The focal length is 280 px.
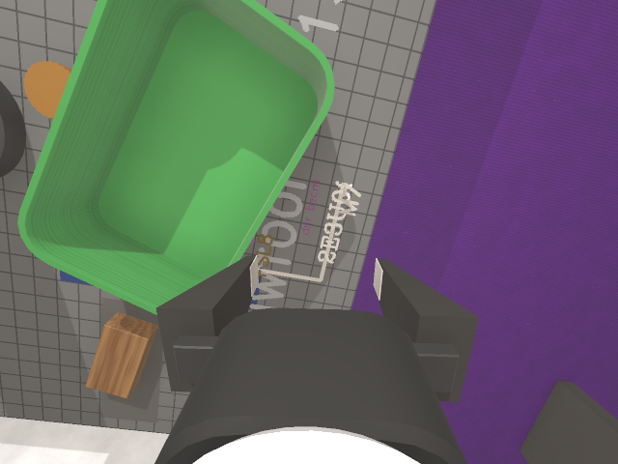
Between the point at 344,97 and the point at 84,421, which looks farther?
the point at 84,421

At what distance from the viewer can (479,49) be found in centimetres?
89.6

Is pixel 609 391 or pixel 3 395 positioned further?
pixel 609 391

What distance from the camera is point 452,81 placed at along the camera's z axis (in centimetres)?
91.9

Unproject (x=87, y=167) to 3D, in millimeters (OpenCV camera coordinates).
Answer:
(-152, -44, 196)

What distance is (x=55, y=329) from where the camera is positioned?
26.5 cm

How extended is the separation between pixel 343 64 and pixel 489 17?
3.264ft

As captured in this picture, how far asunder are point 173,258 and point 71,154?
4.16 inches

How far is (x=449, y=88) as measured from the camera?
92.4cm

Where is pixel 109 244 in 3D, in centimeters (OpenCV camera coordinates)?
(-15.3, 0.9, 21.9)

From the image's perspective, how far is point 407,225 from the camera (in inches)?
41.36

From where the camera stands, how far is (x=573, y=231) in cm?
109.0

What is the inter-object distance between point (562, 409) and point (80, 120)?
1857 millimetres

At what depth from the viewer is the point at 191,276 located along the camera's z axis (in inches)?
9.51

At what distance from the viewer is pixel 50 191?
175 millimetres

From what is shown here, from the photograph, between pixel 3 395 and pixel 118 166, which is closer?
pixel 118 166

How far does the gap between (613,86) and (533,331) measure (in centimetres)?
94.5
